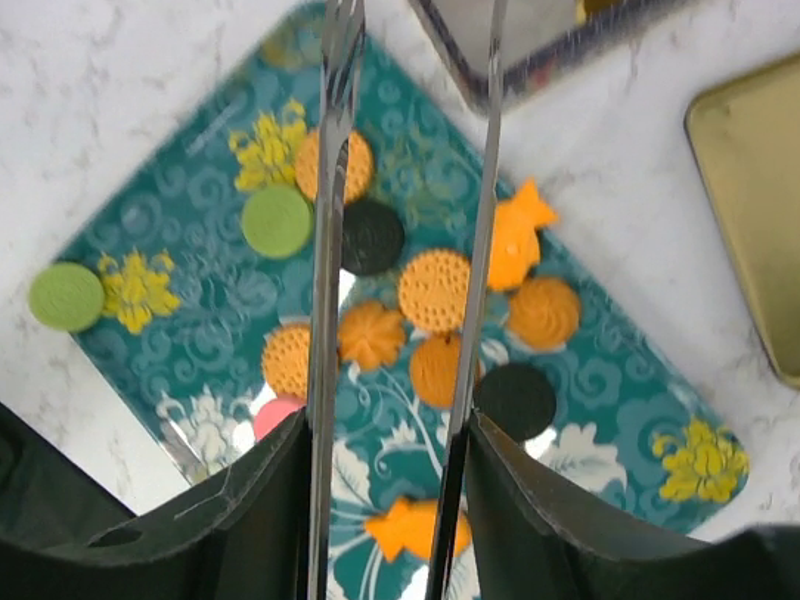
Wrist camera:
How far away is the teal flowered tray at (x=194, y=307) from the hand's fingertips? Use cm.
approx. 25.9 cm
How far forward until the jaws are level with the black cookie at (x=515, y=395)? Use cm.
approx. 10.9 cm
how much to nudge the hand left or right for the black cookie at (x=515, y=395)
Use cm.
7.2 cm to the right
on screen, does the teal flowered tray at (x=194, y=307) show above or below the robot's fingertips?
above
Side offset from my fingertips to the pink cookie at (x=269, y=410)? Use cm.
7.2 cm to the left
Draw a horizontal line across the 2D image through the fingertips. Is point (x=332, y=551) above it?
no
